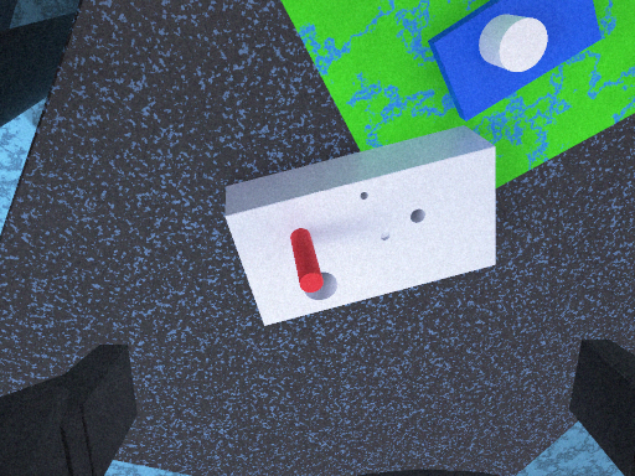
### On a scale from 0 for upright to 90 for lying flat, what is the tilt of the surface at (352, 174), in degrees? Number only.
0

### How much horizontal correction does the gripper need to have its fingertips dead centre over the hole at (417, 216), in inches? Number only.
4.2

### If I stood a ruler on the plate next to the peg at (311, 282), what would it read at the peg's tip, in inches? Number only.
2.0

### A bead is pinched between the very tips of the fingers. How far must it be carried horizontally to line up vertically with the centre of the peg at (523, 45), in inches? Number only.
5.7

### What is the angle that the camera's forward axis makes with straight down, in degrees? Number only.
31

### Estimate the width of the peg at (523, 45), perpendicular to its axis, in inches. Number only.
1.1

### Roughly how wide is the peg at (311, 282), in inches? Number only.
0.5

